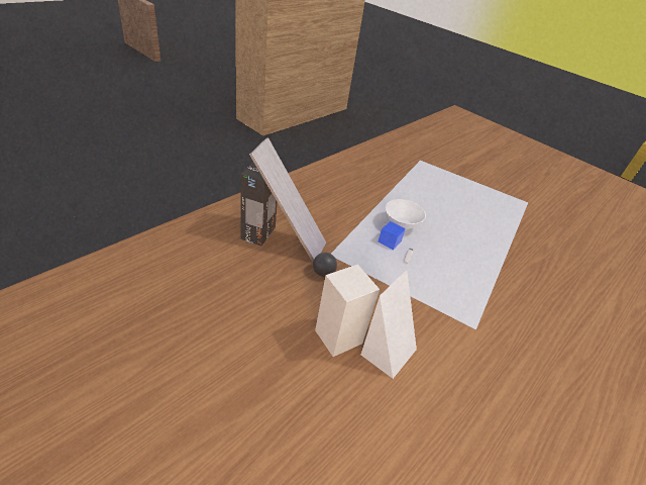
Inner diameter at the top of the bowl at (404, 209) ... 3in
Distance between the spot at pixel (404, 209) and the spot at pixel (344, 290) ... 15in
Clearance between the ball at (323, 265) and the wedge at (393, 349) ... 5in
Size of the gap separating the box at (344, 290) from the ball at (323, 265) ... 3in
